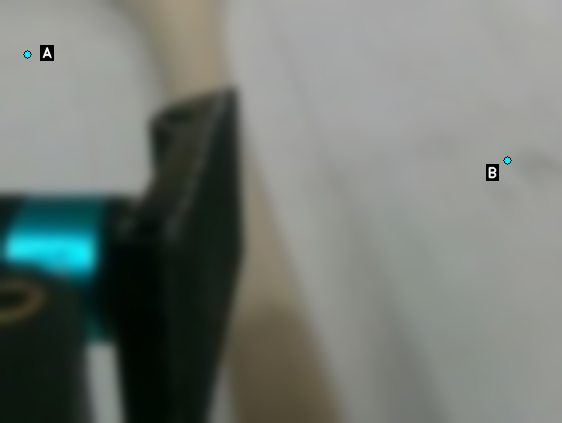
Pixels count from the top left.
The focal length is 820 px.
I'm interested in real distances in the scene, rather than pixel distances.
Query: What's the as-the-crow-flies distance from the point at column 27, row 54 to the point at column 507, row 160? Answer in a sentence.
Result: A straight line from the point at column 27, row 54 to the point at column 507, row 160 would be 4.3 in long.
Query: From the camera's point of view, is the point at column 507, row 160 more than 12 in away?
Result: no
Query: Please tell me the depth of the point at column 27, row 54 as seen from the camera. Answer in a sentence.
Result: The image puts the point at column 27, row 54 at a depth of 7.5 in.
